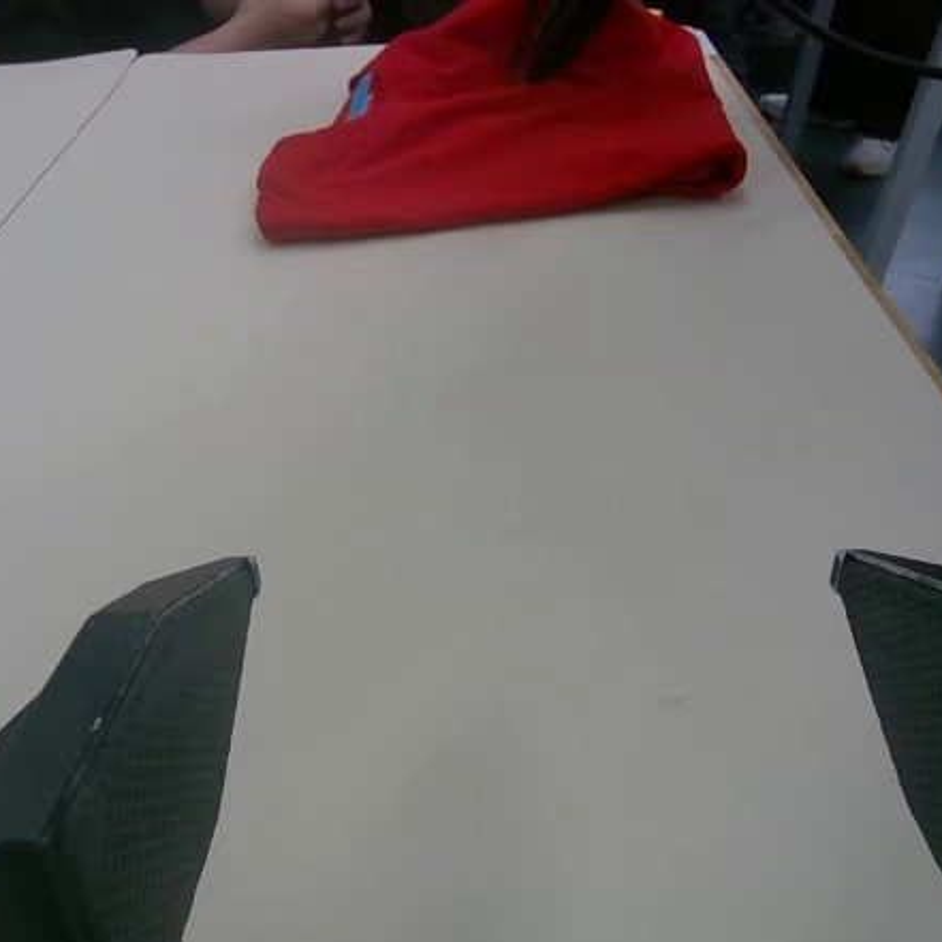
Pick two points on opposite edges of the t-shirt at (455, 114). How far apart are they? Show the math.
Actual size ≈ 21.7 cm
Endpoints: (304, 132), (712, 85)
Apparent size = √((712 − 304)² + (132 − 85)²) = 411 px
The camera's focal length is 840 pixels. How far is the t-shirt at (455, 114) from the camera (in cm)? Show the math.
Depth = focal length × actual size ÷ apparent size = 840 × 21.7 ÷ 411 = 44.4 cm
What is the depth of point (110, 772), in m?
0.061
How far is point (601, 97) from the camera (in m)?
0.437
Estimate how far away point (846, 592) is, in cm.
10.1
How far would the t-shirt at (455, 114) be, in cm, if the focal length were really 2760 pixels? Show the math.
Depth = focal length × actual size ÷ apparent size = 2760 × 21.7 ÷ 411 = 145.7 cm
